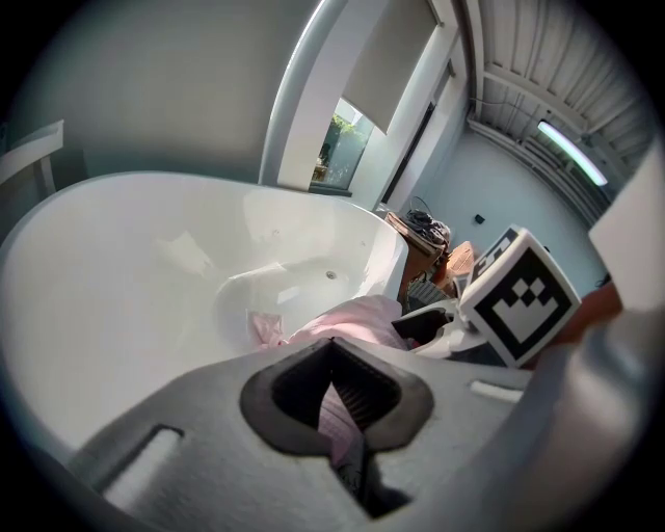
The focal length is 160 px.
Question: Which one's nearer, point 398,157 or point 462,218? Answer in JSON.
Answer: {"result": "point 398,157"}

Question: Say how far point 361,278 is from point 398,157. Measure in centimeters. Answer in JSON.
Answer: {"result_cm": 108.5}

Question: Is point 308,181 further away from the camera than point 343,233? Answer in JSON.
Answer: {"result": false}

Question: How far away from the viewer does point 242,284 sit? Measure in centimeters. Answer in JSON.
Answer: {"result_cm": 68.5}

Question: Is the gap between the camera and point 361,278 smaller than 60 centimeters? Answer in JSON.
Answer: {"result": false}

Question: I'd like the distance from the camera to point 440,216. Measure in centimeters. Answer in JSON.
Answer: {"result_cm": 281.1}

Question: Judging from the image, how far is point 440,216 from point 242,284? Measure in centimeters. Answer in JSON.
Answer: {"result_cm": 357.5}

Question: What distance separates point 462,218 from point 308,181? Measure in centimeters. Answer in JSON.
Answer: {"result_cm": 329.2}

